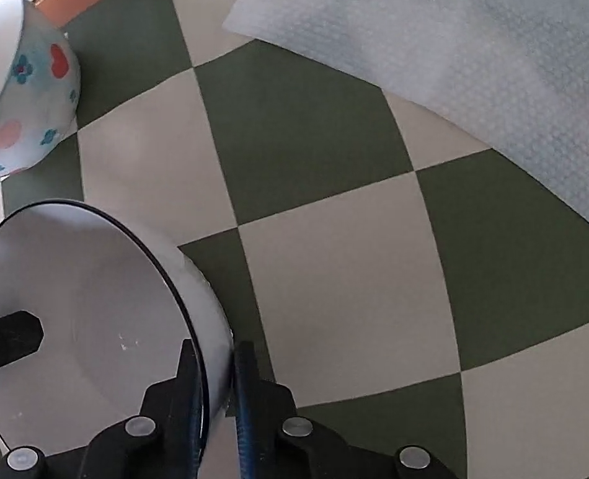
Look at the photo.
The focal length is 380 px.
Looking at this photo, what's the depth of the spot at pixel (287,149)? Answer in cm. 14.6cm.
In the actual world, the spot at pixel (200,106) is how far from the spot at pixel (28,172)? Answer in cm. 11.2cm.
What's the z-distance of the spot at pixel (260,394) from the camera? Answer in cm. 8.9cm.
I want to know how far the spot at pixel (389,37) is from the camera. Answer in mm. 134mm.
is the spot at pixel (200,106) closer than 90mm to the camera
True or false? False.
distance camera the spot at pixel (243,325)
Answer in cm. 14.7cm.
